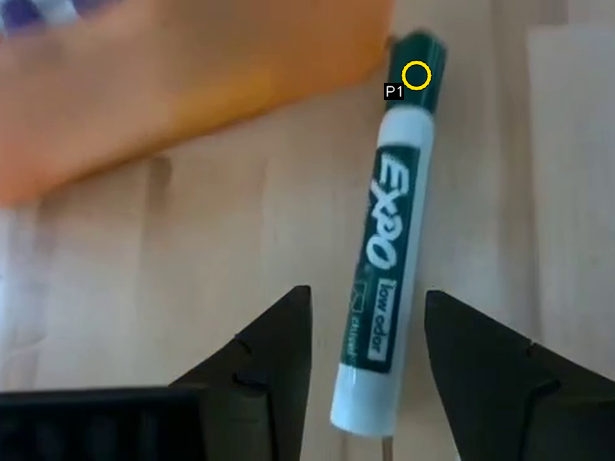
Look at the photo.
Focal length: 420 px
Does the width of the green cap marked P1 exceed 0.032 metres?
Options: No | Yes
No
